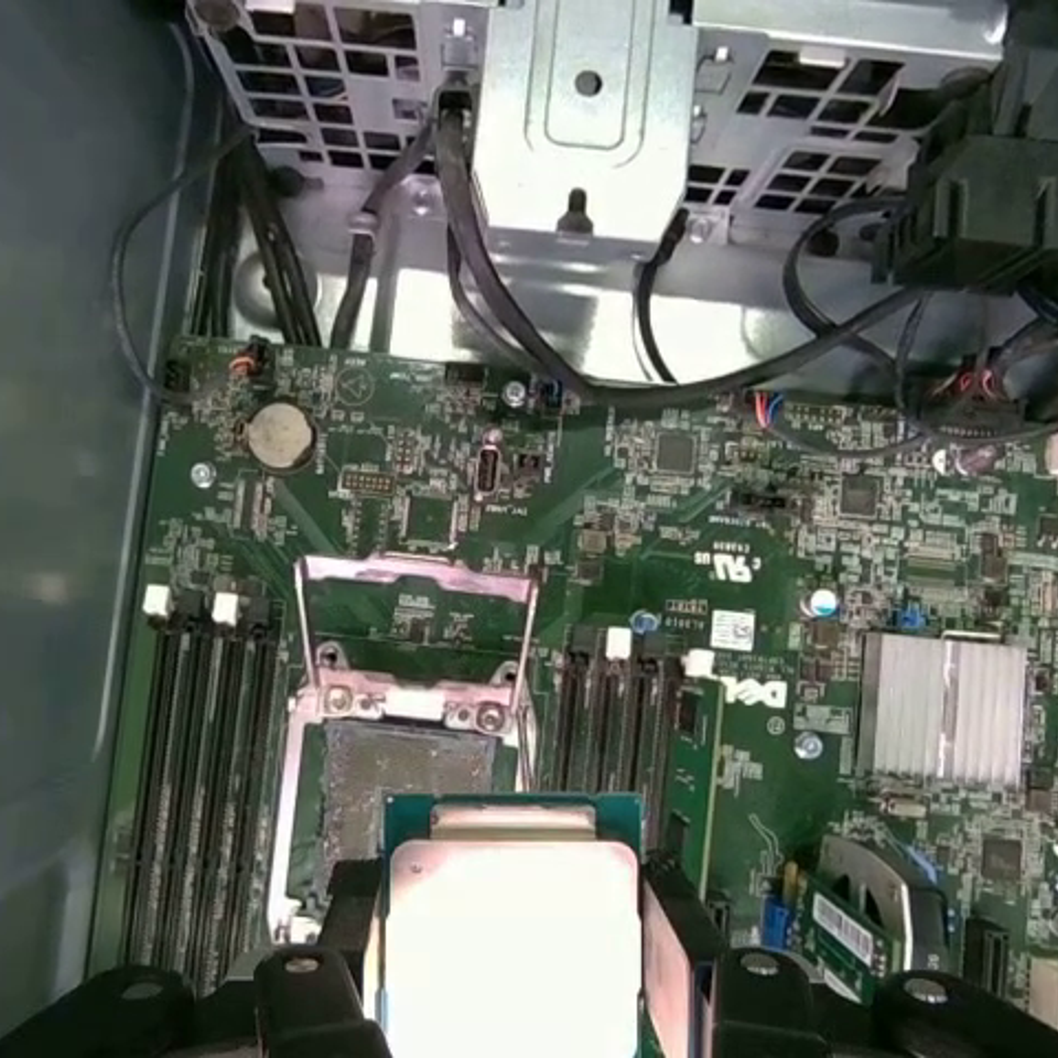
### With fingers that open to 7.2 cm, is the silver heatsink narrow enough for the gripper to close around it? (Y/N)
Y

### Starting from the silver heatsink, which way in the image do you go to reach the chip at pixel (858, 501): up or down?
up

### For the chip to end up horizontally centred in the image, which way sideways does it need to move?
left

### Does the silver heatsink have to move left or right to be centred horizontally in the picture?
left

